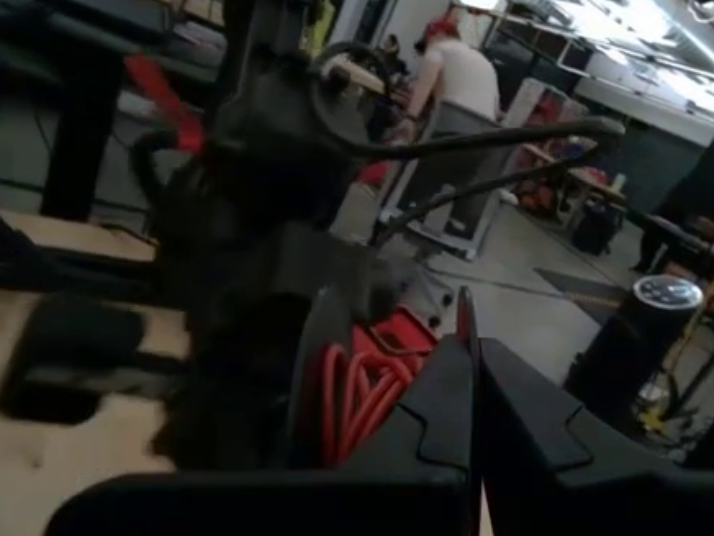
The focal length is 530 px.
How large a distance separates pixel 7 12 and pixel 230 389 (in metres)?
0.99

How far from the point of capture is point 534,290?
3.99 metres

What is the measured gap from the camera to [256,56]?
1.282 feet

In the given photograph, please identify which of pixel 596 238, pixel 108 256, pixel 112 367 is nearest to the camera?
pixel 112 367

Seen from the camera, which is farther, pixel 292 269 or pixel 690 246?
pixel 690 246

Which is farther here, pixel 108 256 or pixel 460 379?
pixel 108 256

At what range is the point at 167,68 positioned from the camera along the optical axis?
92.7cm

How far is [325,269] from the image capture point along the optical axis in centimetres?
23.5

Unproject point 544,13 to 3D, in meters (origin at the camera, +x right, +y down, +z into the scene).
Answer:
(1.991, -2.698, 5.424)

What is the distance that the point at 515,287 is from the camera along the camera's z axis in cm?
388.3

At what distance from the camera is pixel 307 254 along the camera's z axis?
24.0cm

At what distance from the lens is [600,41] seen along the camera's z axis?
5.32m

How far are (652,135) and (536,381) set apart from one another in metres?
6.03

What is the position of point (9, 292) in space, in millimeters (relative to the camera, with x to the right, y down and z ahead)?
(-364, 26, 604)

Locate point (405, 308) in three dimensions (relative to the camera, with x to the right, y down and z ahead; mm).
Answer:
(78, 64, 831)

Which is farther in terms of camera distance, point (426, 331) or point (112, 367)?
point (426, 331)

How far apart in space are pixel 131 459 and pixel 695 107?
6.06 m

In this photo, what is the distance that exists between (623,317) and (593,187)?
501.3cm

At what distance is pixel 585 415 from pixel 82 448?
19.35 inches

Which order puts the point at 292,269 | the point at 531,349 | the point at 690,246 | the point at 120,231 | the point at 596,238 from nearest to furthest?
the point at 292,269, the point at 120,231, the point at 690,246, the point at 531,349, the point at 596,238

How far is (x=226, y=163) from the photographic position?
27.4cm

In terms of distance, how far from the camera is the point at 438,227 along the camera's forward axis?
2.66 metres

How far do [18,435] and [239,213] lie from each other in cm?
31.9
